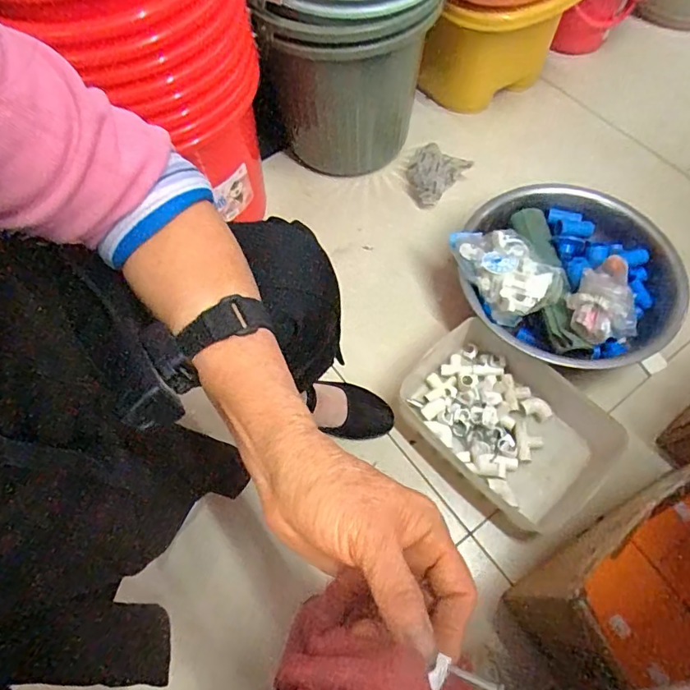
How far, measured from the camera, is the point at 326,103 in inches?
34.07

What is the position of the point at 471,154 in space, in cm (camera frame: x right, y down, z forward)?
(29.4, -44.2, 113.8)

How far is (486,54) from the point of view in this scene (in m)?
0.993

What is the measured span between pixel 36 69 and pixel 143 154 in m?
0.064

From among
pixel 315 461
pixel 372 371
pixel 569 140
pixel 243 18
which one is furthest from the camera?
pixel 569 140

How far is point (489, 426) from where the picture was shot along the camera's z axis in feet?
2.463

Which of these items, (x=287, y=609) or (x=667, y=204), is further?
(x=667, y=204)

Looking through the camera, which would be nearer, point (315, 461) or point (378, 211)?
point (315, 461)

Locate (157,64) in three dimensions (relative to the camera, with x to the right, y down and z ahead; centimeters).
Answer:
(-23.9, -35.7, 62.6)

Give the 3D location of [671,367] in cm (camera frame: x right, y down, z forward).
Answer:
(54.9, 3.8, 82.7)

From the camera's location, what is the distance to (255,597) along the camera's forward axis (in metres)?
0.679

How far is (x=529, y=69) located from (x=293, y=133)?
504 millimetres

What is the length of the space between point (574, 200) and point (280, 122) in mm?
572

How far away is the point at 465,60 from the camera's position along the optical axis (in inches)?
40.76

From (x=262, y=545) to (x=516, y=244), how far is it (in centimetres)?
60.6

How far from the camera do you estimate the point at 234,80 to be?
672mm

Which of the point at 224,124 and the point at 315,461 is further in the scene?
the point at 224,124

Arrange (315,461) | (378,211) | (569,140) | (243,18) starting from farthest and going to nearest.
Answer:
(569,140), (378,211), (243,18), (315,461)

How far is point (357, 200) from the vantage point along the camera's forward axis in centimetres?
100.2

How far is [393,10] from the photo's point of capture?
2.428ft

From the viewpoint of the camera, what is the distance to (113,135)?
27.8 cm

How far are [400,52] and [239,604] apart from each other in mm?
868

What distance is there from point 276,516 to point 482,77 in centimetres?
110.9
